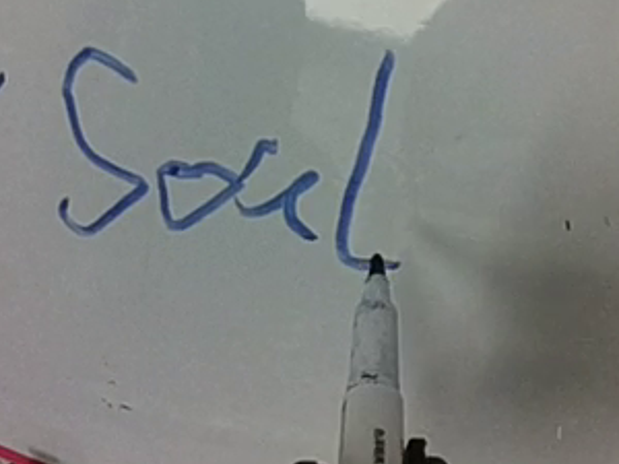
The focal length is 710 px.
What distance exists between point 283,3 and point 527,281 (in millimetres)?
82

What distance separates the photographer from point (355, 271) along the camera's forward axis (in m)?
0.167

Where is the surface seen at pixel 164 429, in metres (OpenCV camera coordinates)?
(-0.044, 0.060, 0.208)

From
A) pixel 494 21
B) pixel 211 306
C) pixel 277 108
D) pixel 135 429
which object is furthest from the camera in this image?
pixel 135 429

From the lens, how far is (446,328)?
0.544 ft

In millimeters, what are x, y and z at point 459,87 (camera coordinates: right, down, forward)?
(31, -30, 142)

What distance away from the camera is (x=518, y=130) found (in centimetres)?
14.2

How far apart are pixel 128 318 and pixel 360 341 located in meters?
0.090

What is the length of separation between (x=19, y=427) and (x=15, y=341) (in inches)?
1.57

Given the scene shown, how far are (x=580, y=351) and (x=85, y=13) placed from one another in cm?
14.3

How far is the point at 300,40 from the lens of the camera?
0.148 meters

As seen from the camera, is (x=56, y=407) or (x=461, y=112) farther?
(x=56, y=407)

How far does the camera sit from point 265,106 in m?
0.157

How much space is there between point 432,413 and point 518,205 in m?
0.061

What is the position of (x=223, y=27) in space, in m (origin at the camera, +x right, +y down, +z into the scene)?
(-0.019, -0.045, 0.152)

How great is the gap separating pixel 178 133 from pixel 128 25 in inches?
1.10

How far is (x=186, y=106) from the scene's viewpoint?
162mm

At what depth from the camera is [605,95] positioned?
0.134m

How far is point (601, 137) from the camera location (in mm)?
138

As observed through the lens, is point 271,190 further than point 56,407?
No

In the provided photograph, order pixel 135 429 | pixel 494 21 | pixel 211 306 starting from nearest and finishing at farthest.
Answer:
pixel 494 21 < pixel 211 306 < pixel 135 429

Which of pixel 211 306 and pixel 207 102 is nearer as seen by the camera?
pixel 207 102

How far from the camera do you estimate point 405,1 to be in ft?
0.454
